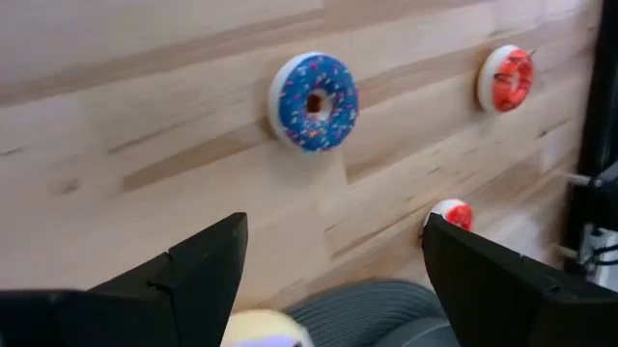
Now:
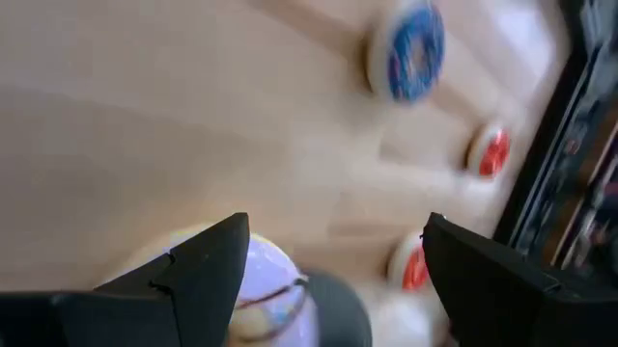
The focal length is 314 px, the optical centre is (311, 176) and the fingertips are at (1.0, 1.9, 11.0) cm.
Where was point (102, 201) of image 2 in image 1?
out of view
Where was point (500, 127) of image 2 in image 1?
[510, 45]
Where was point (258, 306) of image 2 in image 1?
out of view
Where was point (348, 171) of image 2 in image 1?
[320, 212]
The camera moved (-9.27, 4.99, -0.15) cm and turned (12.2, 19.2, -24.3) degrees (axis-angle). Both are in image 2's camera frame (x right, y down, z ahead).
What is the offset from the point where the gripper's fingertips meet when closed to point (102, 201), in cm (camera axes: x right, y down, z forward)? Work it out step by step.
In image 1: out of view, so can't triangulate
Depth by eye ≈ 9.7 cm
Right of the camera = (x − centre x) × depth ÷ focal length = (102 − 311) × 9.7 ÷ 314 = -6.5 cm
Down from the camera = (y − centre y) × depth ÷ focal length = (201 − 176) × 9.7 ÷ 314 = 0.8 cm
Offset = (right, down, depth) − fingertips = (-6.5, 0.8, 9.7) − (1.0, 1.9, 11.0) = (-7.5, -1.1, -1.3) cm
Would closing now pinch that exact spot? no
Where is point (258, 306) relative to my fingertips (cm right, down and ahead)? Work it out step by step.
In image 1: out of view, so can't triangulate
Depth by eye ≈ 11.3 cm
Right of the camera = (x − centre x) × depth ÷ focal length = (258 − 311) × 11.3 ÷ 314 = -1.9 cm
Down from the camera = (y − centre y) × depth ÷ focal length = (306 − 176) × 11.3 ÷ 314 = 4.7 cm
Offset = (right, down, depth) − fingertips = (-1.9, 4.7, 11.3) − (1.0, 1.9, 11.0) = (-2.9, 2.8, 0.3) cm
Would closing now pinch that exact spot? no
